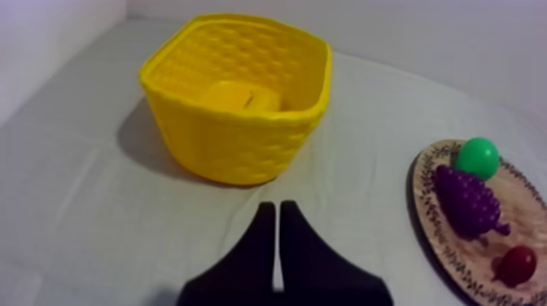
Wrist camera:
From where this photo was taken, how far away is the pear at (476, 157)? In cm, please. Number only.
40.7
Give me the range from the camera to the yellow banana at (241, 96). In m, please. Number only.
0.478
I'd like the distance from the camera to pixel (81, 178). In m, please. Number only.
0.332
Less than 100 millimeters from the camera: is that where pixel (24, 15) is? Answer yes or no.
no
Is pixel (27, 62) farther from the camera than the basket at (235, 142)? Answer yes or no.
yes
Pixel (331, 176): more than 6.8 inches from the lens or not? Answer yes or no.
yes
